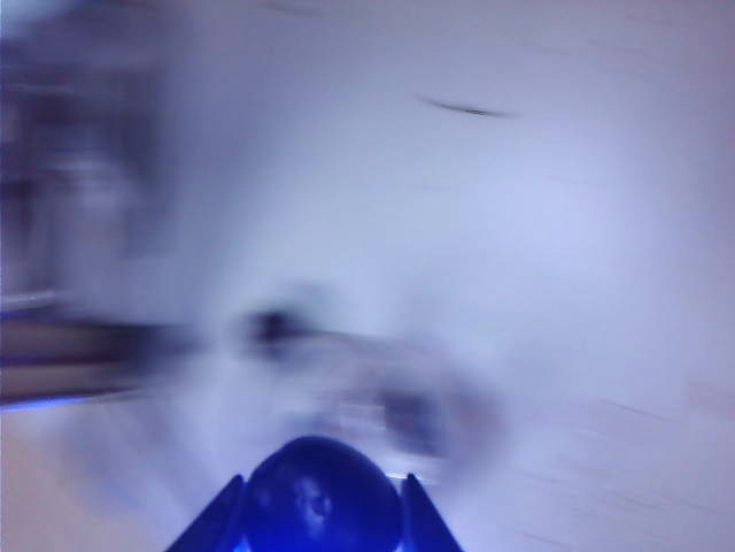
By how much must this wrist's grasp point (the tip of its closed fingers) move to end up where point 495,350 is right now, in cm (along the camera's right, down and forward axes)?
(6.8, 0.0, 15.8)

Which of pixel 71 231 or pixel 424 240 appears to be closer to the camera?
pixel 424 240

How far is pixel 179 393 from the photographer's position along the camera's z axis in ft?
1.102

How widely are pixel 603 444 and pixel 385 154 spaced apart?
17.9 cm

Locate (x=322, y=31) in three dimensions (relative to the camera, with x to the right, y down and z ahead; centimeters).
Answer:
(-3.1, -14.4, 31.3)

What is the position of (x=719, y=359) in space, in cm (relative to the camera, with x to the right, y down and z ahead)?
(14.1, 3.5, 21.5)

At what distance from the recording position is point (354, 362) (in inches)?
11.19

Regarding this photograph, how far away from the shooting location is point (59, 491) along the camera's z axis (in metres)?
0.379

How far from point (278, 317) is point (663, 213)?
20.6 cm

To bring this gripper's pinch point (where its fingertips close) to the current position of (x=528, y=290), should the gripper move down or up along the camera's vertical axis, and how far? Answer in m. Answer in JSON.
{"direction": "up", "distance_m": 0.030}

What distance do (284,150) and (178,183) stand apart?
0.085 meters

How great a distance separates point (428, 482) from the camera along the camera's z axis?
260mm

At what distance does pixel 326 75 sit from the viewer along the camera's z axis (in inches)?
12.17

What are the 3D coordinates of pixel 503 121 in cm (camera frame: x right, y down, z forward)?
(6.5, -7.7, 26.2)

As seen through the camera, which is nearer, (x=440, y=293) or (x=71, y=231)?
(x=440, y=293)

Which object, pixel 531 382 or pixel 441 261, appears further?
pixel 441 261

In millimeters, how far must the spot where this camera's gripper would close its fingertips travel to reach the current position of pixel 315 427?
202

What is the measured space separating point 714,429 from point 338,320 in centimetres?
18.1

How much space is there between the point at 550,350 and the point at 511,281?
1.45 inches

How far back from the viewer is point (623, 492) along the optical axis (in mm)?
224

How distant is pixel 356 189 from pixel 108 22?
222mm

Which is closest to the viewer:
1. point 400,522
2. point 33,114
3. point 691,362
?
point 400,522

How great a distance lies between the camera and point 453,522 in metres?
0.253

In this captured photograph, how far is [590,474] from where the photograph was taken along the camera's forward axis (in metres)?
0.230

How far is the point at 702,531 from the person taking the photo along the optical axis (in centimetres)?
21.0

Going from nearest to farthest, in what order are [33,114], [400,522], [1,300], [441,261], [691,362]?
[400,522] < [691,362] < [441,261] < [1,300] < [33,114]

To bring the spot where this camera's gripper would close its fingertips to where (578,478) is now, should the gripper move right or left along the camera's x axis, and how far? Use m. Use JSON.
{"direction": "right", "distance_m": 0.099}
